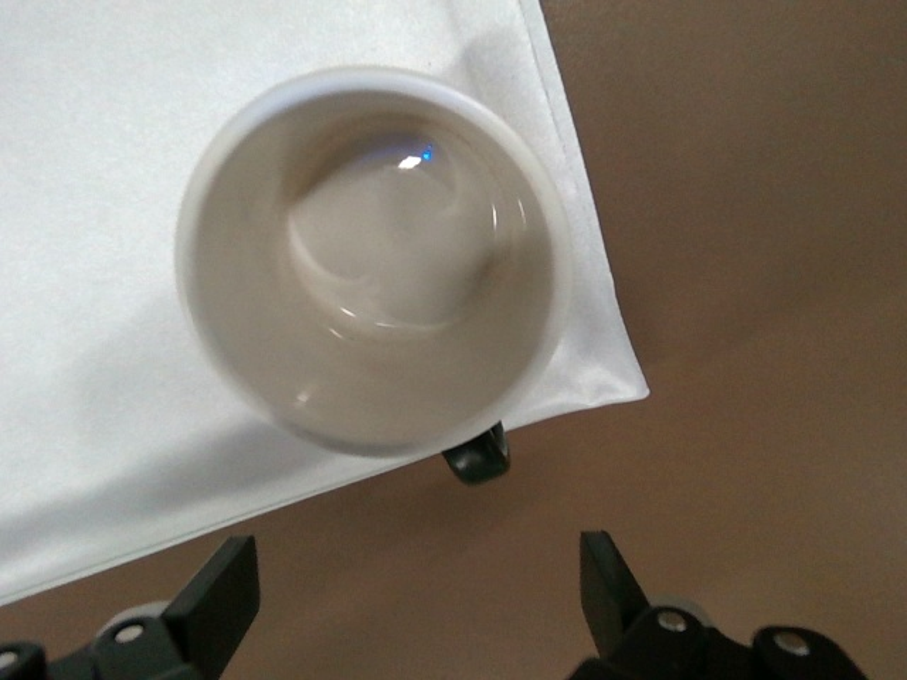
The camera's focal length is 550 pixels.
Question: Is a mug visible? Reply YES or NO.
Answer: YES

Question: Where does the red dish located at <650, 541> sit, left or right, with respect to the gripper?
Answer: no red dish visible

